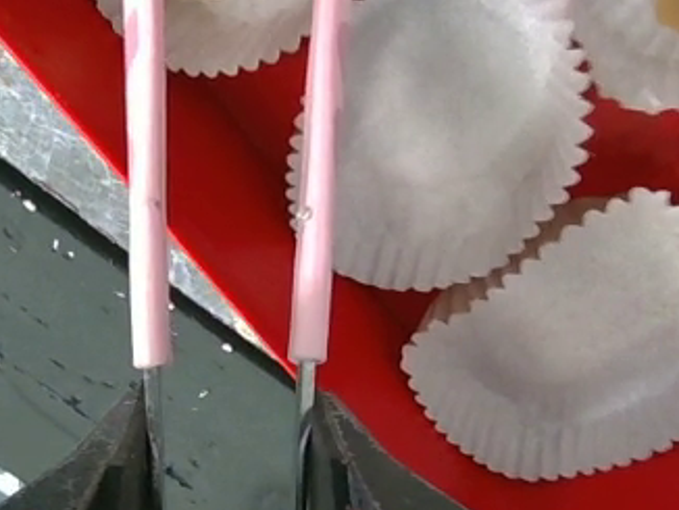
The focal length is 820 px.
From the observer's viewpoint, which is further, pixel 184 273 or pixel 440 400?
pixel 184 273

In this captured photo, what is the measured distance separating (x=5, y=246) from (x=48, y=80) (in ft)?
0.375

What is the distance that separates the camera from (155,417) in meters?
0.127

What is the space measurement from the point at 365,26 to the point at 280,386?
121mm

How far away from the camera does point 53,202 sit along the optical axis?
0.245m

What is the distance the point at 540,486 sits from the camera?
23.2 centimetres

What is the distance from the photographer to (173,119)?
19.1 cm

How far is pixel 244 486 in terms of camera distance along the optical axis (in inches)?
11.18

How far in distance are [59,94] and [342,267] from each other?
0.296ft

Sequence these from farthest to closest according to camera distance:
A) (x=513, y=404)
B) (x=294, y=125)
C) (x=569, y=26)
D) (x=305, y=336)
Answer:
(x=513, y=404) → (x=294, y=125) → (x=569, y=26) → (x=305, y=336)

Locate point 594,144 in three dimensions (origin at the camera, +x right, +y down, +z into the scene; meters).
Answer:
(0.061, -0.026, 0.207)

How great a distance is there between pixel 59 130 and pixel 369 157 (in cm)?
9.1

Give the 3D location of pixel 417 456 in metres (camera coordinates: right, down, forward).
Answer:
(0.020, 0.052, 0.211)

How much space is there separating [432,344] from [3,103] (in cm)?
14.0

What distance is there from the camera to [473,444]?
231mm

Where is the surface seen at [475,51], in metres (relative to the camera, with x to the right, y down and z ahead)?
(0.031, -0.048, 0.198)

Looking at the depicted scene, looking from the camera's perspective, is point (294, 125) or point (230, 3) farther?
point (294, 125)

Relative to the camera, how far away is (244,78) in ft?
0.696

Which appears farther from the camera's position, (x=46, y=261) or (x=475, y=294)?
(x=46, y=261)

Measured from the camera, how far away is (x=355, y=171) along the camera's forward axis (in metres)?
0.215

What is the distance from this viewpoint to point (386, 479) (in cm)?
9.9

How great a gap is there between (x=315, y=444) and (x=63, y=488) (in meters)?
0.042

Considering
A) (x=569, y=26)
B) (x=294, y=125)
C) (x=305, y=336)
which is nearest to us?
(x=305, y=336)
